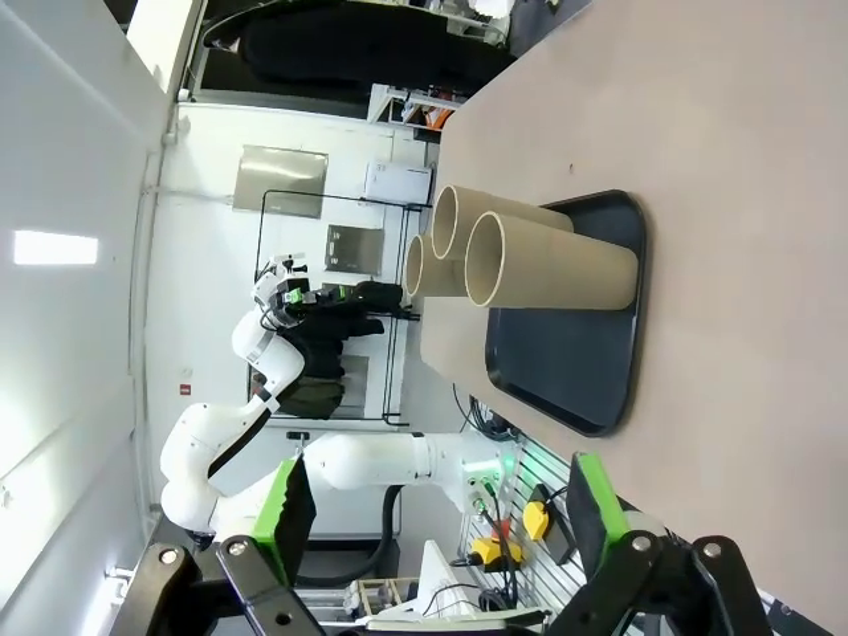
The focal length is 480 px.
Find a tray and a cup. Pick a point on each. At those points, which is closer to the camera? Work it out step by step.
Tray: at (563, 361), depth ≈ 56.5 cm
Cup: at (522, 264), depth ≈ 39.0 cm
Comparison: 39.0 < 56.5
Answer: cup
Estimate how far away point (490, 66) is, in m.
2.252
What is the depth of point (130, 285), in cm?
351.6
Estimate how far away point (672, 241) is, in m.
0.401
